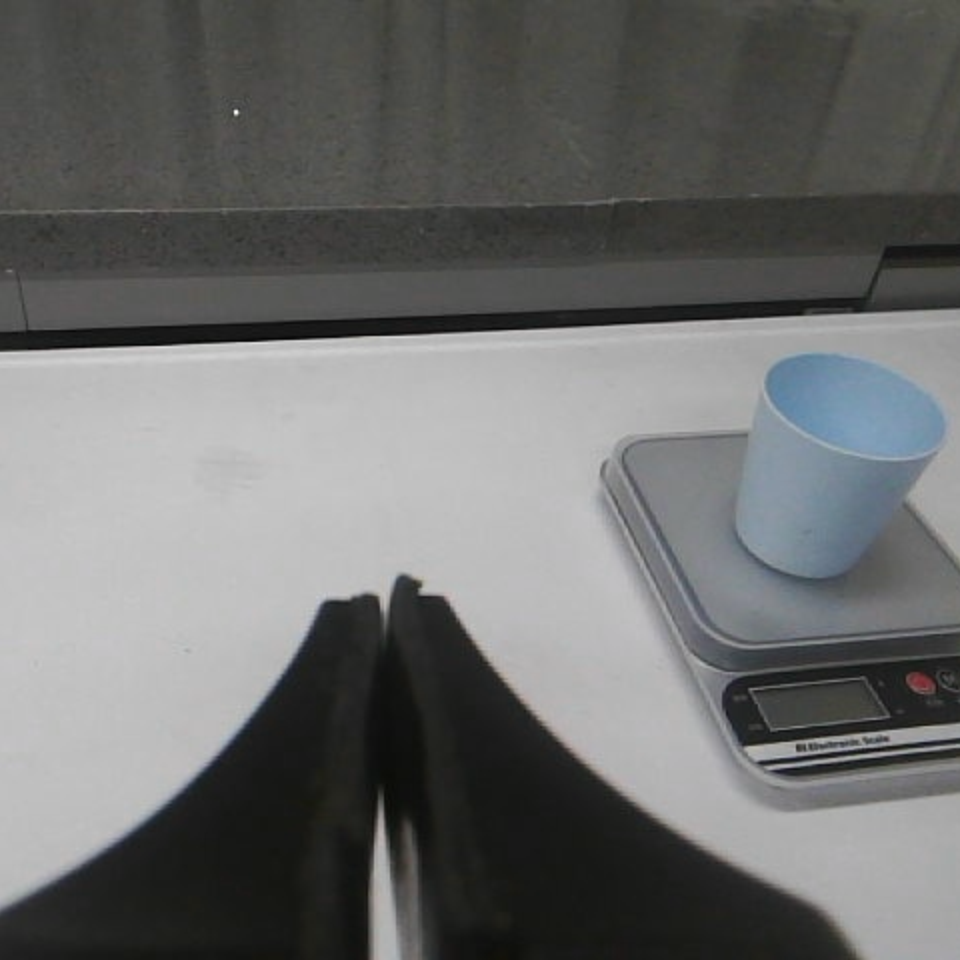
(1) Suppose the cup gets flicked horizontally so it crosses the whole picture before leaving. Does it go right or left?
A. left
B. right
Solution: A.
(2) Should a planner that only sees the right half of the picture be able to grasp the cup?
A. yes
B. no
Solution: A.
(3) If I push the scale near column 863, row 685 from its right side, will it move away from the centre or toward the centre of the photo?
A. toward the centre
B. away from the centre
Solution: A.
